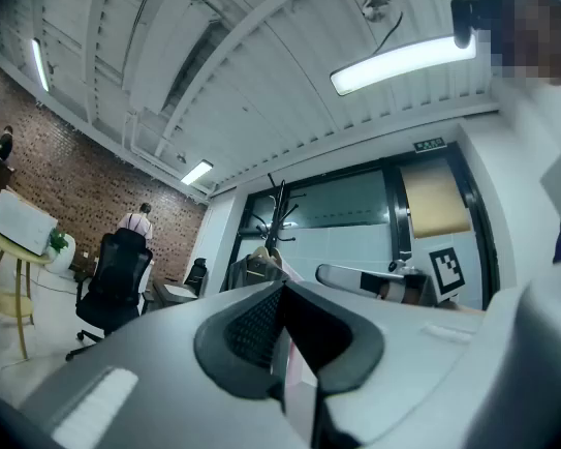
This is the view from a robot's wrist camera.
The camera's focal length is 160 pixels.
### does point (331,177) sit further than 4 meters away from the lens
nope

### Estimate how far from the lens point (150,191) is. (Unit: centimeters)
283.5 centimeters

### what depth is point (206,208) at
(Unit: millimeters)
3876 millimeters

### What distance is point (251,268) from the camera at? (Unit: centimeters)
79.8 centimeters

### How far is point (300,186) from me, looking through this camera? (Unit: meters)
2.514 meters

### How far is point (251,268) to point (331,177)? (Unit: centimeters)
183.8 centimeters

